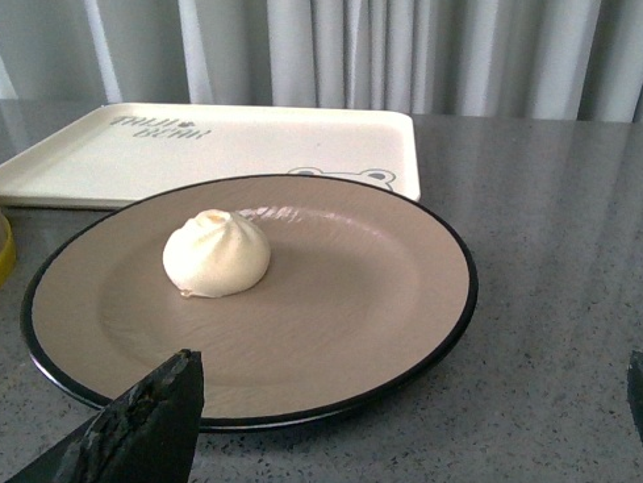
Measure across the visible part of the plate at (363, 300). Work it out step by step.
Actual span ≈ 21.0 cm
Edges: (24, 328), (476, 278)
Apparent span = √((476 − 24)² + (328 − 278)²) = 455 px
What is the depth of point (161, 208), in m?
0.333
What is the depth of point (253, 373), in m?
0.240
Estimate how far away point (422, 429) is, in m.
0.243
